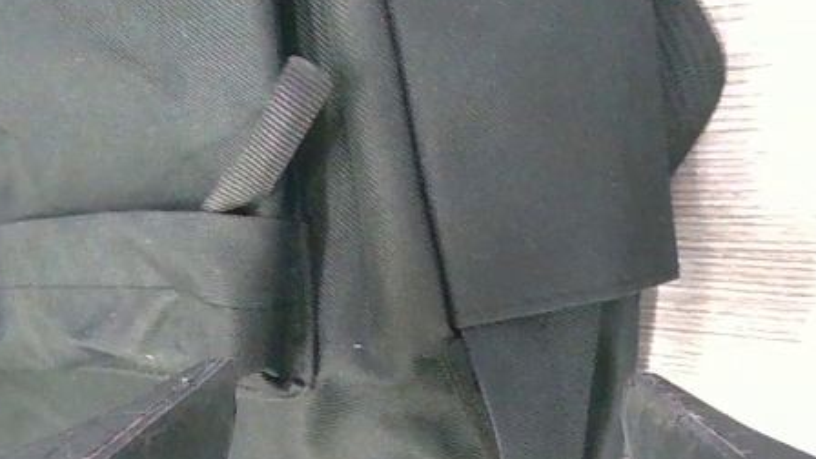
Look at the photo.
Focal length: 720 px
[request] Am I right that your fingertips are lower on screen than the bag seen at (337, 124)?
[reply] yes
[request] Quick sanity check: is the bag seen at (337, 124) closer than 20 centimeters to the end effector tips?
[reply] yes
